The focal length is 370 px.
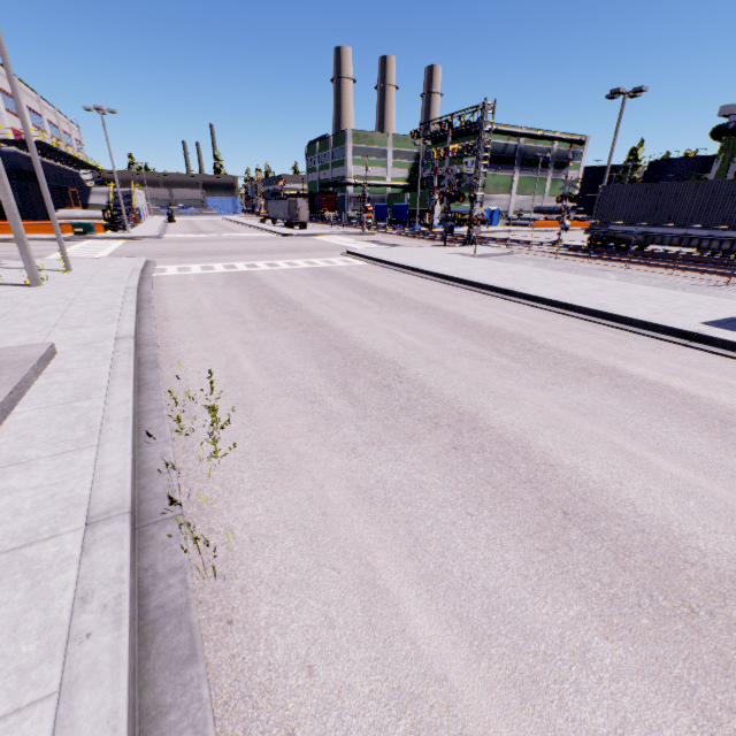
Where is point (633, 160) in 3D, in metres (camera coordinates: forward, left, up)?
(78.38, -56.45, 44.21)

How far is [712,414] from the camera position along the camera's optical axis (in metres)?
5.66

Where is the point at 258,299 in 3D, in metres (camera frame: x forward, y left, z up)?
(12.18, 3.63, 2.26)

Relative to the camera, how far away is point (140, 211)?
2351 inches

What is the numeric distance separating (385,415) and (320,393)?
126cm

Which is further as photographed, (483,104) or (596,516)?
(483,104)

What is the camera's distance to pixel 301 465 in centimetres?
443

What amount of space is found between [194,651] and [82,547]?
1.34m

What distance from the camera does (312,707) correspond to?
7.50 feet

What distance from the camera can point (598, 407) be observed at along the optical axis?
5.82m

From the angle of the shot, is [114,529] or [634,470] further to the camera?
[634,470]

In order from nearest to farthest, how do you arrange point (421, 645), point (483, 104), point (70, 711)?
point (70, 711), point (421, 645), point (483, 104)

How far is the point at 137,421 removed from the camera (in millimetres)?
5133

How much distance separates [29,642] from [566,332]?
10364 mm

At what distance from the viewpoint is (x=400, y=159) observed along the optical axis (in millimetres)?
69688

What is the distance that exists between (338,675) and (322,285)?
43.3 ft

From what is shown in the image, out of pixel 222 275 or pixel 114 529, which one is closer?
pixel 114 529

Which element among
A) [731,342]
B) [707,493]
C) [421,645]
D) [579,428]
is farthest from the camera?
[731,342]

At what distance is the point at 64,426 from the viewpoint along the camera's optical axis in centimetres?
465

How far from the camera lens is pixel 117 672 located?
7.20 feet

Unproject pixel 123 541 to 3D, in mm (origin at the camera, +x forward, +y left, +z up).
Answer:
(3051, 2026, -1435)

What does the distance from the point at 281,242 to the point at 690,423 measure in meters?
31.3

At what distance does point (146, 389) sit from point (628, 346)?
9939 mm
